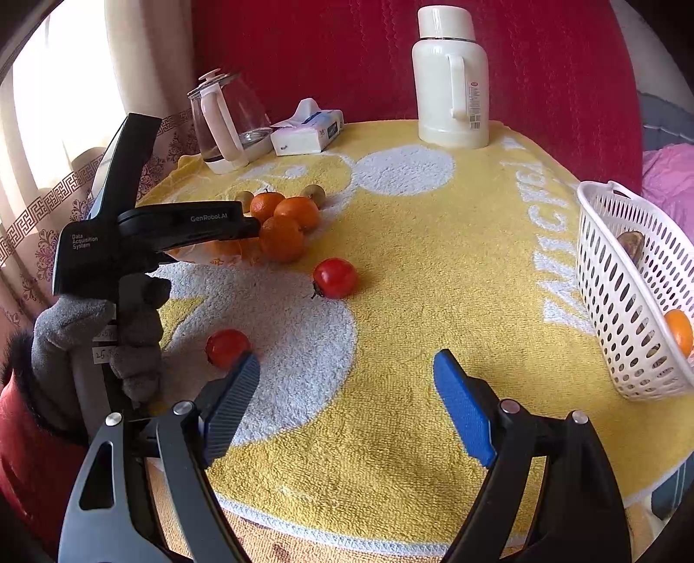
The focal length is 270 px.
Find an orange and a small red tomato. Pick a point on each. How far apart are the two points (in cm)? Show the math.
Orange: at (299, 208), depth ≈ 22.9 cm
Small red tomato: at (333, 276), depth ≈ 17.3 cm
Offset in the image plane ≈ 7.1 cm
Depth offset = 22.9 − 17.3 = 5.6 cm
Distance = √(offset in the image plane² + depth offset²) = √(7.1² + 5.6²) = 9.0 cm
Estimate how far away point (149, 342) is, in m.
0.135
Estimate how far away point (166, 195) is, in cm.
43.2
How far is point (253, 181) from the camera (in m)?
0.344
